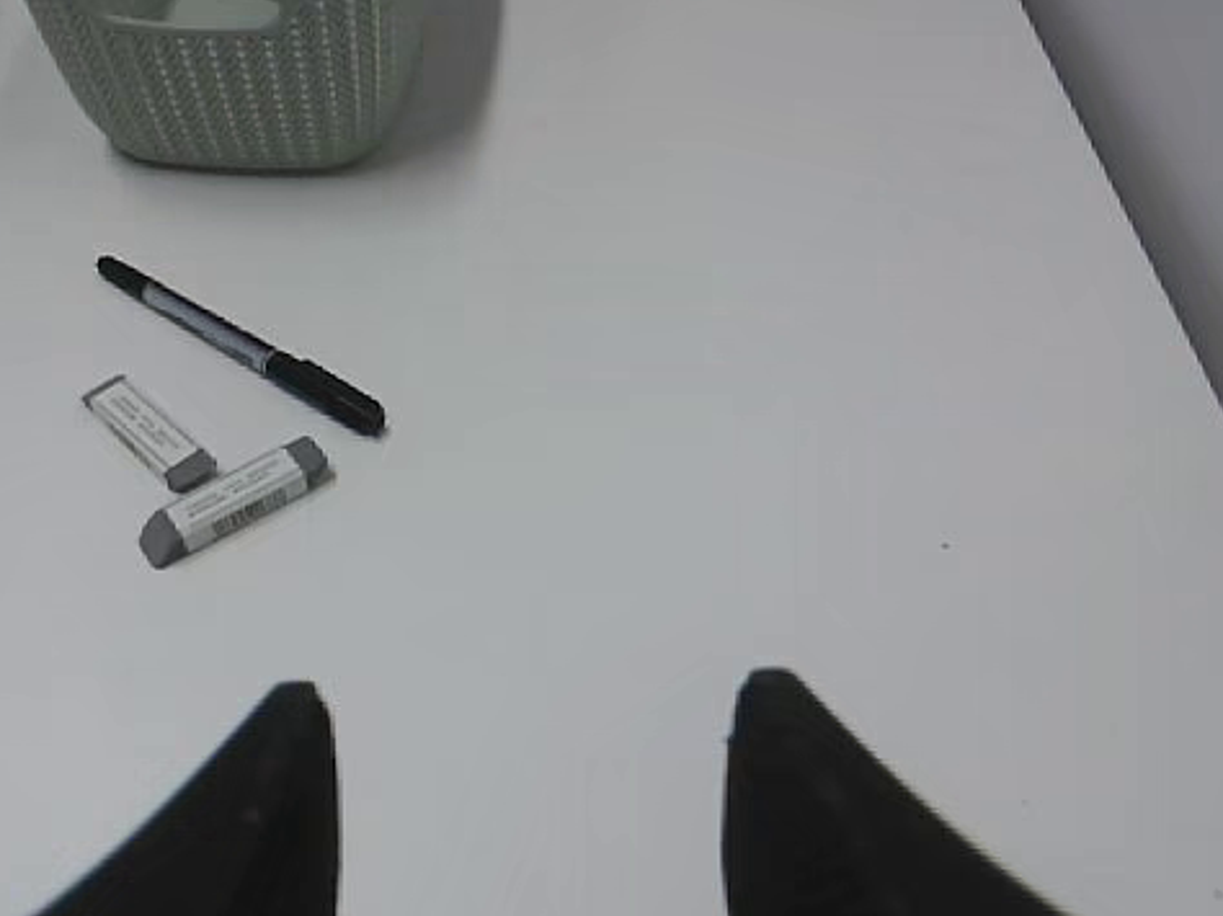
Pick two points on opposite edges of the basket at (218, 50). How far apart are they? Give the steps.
Real size ≈ 13.7 cm
Opposite edges: (52, 51), (416, 51)
Size in the image = 416 - 52 = 364 px
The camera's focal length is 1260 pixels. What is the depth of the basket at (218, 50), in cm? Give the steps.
Distance from the camera = focal length * real size / size in the image = 1260 * 13.7 / 364 = 47.4 cm
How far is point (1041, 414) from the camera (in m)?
0.450
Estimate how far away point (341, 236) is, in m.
0.505
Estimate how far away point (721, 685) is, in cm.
38.3
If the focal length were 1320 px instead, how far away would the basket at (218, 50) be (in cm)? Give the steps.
Distance from the camera = focal length * real size / size in the image = 1320 * 13.7 / 364 = 49.7 cm
